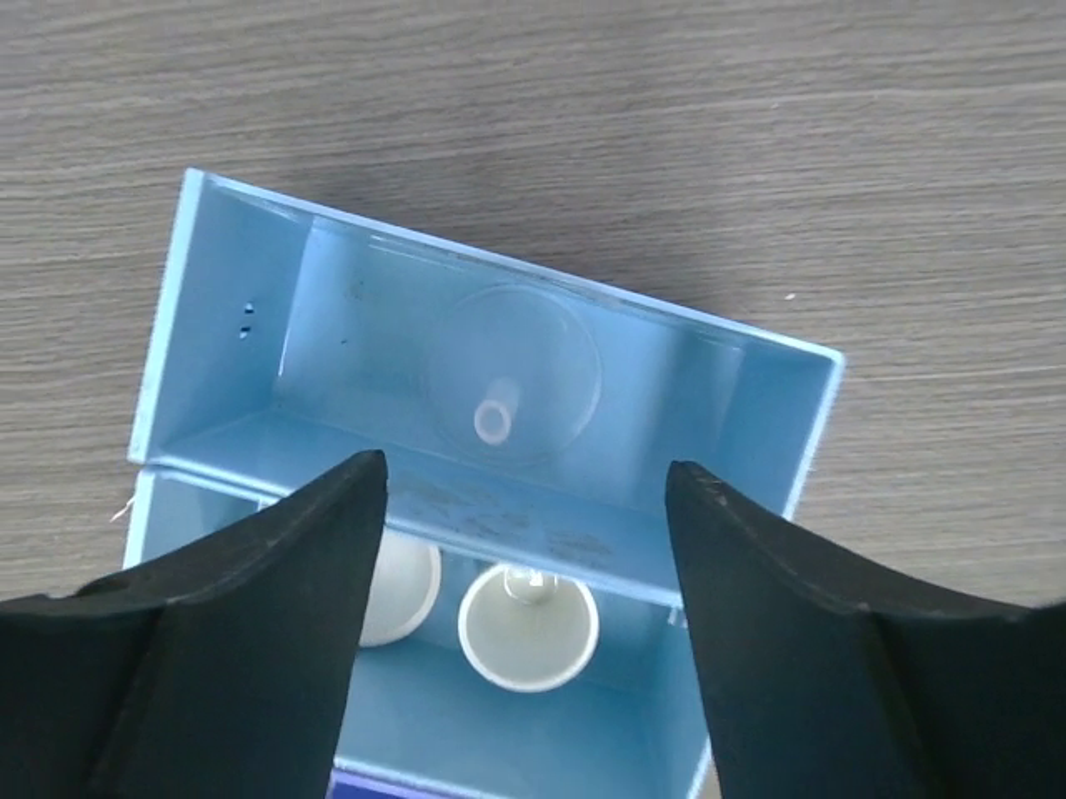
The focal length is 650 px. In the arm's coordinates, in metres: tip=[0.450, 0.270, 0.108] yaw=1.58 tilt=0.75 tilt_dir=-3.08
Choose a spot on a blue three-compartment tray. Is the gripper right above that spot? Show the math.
Blue three-compartment tray: pixel (323, 333)
Spot straight below the gripper: (538, 417)
Gap right in the image ≈ -0.077 m
Gap up in the image ≈ 0.030 m
Image right, in the arm's axes = (cos(yaw), sin(yaw)) = (cos(1.58), sin(1.58)) = (-0.009, 1.000)
Image up, in the arm's axes = (-sin(yaw), cos(yaw)) = (-1.000, -0.009)
Move = gap right · image right + gap up · image up = -0.077 · (-0.009, 1.000) + 0.030 · (-1.000, -0.009) = (-0.029, -0.077) m
Goal = tip + move = (0.450, 0.270) + (-0.029, -0.077) = (0.421, 0.193) m
Distance to move = √((-0.029)² + (-0.077)²) = 0.082 m
Lined up (within 0.02 m)? 0.082 ≥ 0.02, so no
